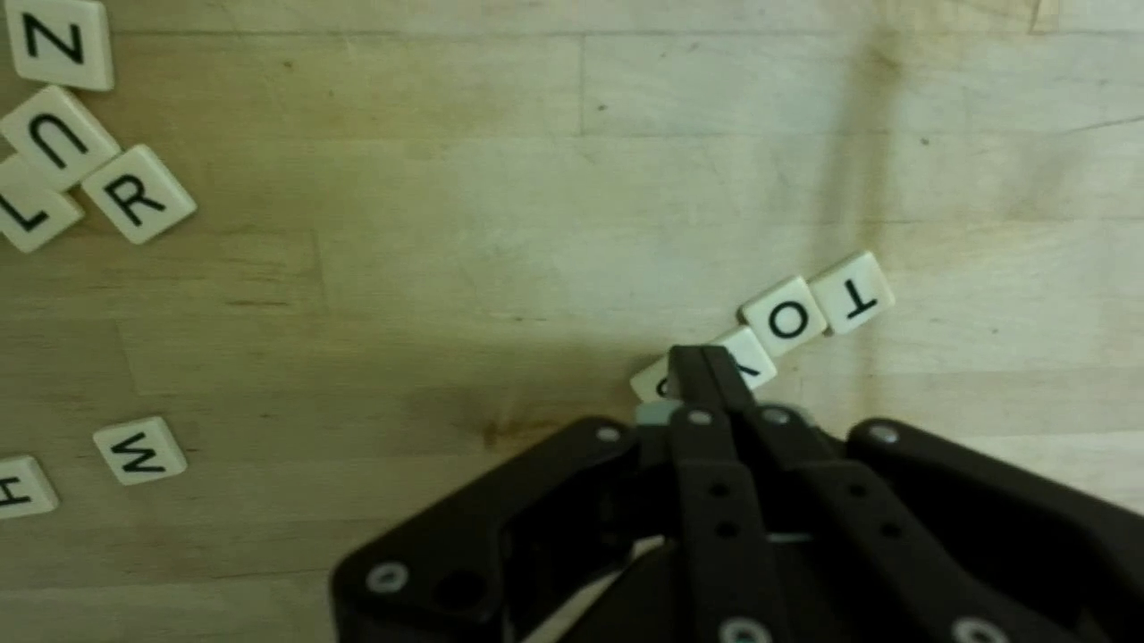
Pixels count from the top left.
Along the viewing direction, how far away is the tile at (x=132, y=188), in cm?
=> 15.7 centimetres
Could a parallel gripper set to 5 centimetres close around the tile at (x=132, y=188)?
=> yes
